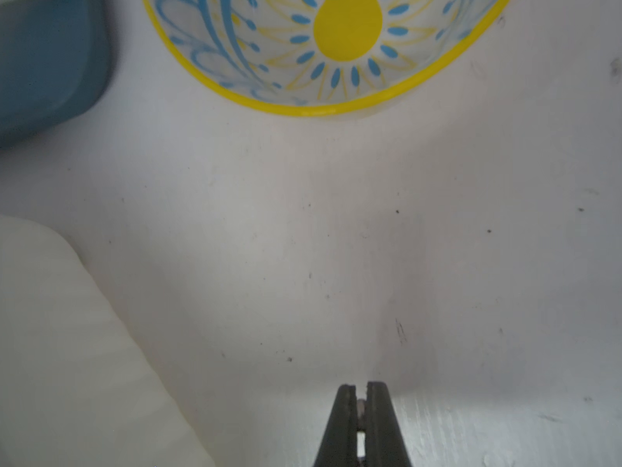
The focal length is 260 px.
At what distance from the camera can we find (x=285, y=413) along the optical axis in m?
0.119

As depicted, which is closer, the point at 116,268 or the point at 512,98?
the point at 512,98

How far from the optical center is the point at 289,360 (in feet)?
0.396

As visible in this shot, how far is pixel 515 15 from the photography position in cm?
10.7

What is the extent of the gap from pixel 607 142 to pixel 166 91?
20.4cm

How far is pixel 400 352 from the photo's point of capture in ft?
0.355

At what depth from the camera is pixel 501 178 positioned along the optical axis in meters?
0.103

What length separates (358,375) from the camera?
11.2cm

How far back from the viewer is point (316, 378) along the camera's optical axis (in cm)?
11.7

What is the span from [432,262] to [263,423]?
0.337 feet

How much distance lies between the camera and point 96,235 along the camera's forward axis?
15.2cm

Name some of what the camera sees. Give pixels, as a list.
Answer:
- wing nut [360, 407]
- patterned bowl [317, 110]

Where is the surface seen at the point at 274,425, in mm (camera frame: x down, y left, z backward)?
(82, 16, -120)

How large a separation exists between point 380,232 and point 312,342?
0.182 feet

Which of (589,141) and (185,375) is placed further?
(185,375)

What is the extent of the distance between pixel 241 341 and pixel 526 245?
131 millimetres

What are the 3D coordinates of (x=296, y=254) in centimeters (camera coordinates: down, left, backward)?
(1.0, 0.6, -12.3)
